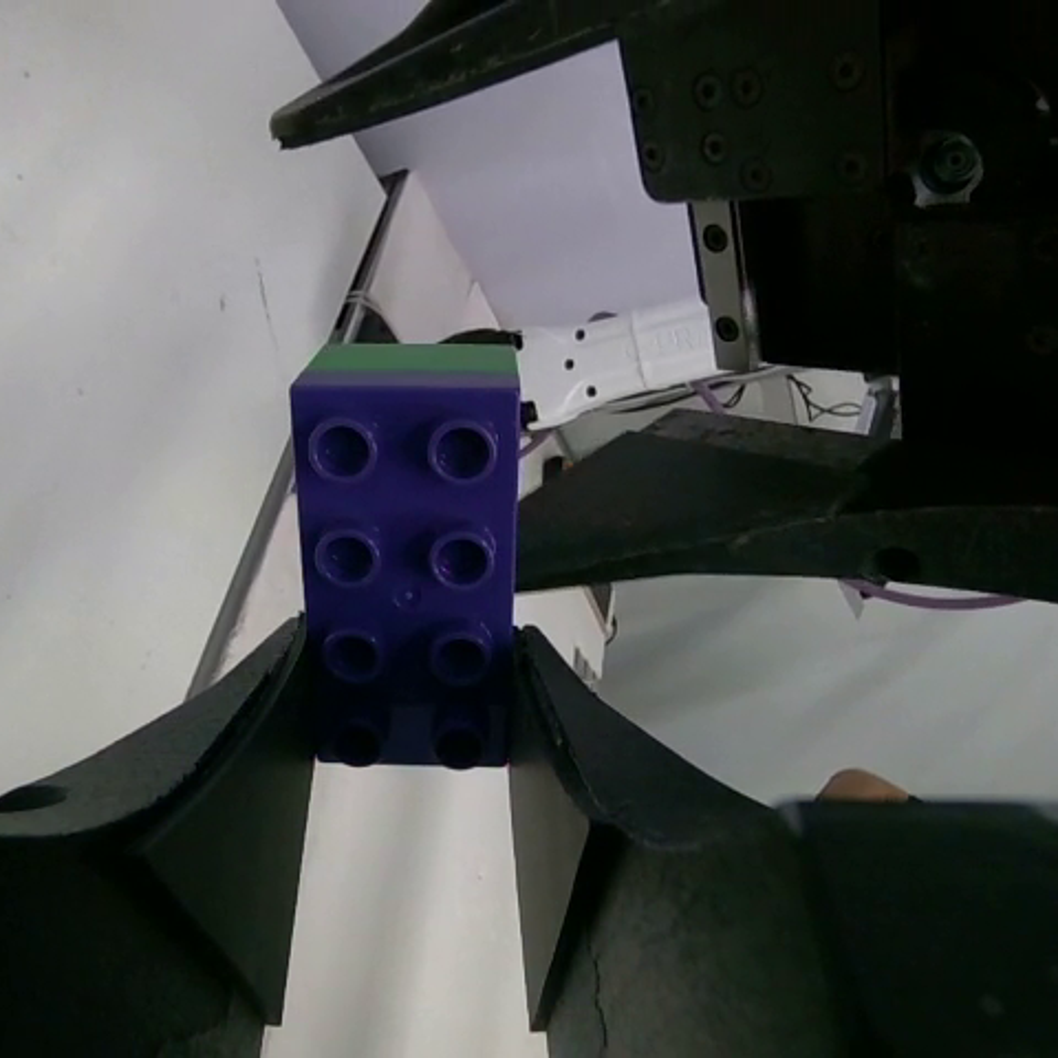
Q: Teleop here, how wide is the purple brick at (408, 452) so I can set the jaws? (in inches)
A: About 1.2 inches
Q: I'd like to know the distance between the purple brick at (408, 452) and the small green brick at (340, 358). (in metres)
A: About 0.021 metres
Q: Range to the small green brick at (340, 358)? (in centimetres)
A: About 12.9 centimetres
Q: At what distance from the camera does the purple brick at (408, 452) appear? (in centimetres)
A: About 11.8 centimetres
